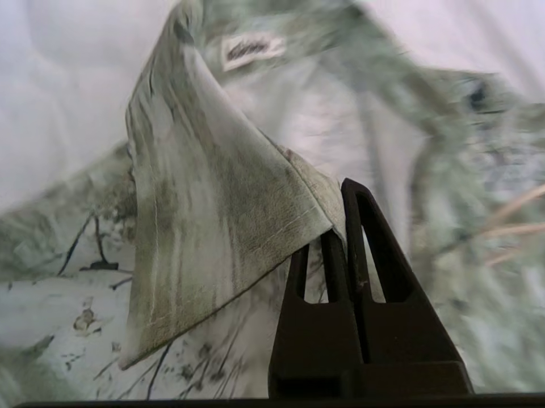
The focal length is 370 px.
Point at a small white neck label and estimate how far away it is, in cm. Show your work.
Location: (248, 47)
Endpoints: (247, 33), (255, 60)
Span in pixels = √((255 − 247)² + (60 − 33)²) = 28 px
Physical span ≈ 1.8 cm
Distance = focal length × physical span / span in pixels = 370 × 1.8 / 28 = 23.8 cm
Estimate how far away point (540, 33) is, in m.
0.433
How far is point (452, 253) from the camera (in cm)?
28.8
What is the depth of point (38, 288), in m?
0.181
